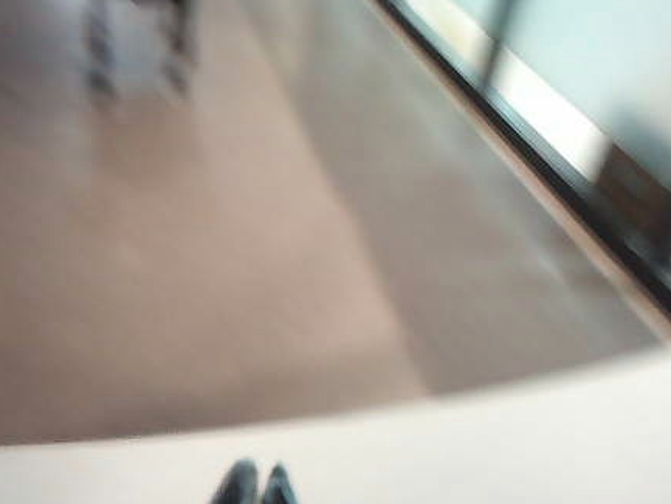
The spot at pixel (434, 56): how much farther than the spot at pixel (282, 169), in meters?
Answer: about 0.82 m
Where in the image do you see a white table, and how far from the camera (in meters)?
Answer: (516, 461), 0.46 m
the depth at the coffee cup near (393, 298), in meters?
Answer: not found
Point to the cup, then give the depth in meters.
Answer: not in view
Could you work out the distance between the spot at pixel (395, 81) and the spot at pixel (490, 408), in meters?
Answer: about 2.39 m
